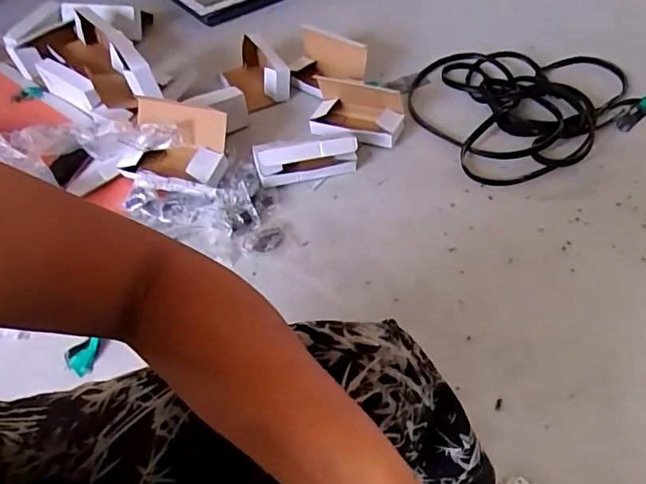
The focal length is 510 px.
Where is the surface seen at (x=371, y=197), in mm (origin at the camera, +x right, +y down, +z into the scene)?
(112, -102, 1164)

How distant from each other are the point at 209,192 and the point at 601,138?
0.95m

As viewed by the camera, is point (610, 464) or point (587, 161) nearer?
point (610, 464)

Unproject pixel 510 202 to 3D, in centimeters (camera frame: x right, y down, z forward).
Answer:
(42.7, -9.2, 112.0)

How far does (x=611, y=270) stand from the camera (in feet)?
3.16

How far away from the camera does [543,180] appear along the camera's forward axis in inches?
45.10

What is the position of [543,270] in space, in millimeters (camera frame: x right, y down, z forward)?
(443, 56, 976)

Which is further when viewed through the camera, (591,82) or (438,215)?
(591,82)

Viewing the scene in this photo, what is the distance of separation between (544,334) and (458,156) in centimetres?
50.6

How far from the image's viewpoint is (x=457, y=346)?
0.88 metres

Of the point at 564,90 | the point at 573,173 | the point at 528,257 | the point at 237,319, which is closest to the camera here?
the point at 237,319

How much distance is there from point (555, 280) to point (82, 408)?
84.6cm

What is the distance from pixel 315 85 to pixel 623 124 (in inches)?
32.20

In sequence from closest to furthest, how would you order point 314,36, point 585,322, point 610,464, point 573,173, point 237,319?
1. point 237,319
2. point 610,464
3. point 585,322
4. point 573,173
5. point 314,36

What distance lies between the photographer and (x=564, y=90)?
1345 millimetres

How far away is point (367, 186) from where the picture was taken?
1.18 meters

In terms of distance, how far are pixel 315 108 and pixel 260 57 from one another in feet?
0.77

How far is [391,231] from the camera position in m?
1.07

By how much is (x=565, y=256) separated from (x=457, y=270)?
0.23 meters

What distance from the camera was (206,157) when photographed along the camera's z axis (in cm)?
116.5

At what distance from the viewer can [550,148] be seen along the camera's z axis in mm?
1187

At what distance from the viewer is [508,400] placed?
815 mm
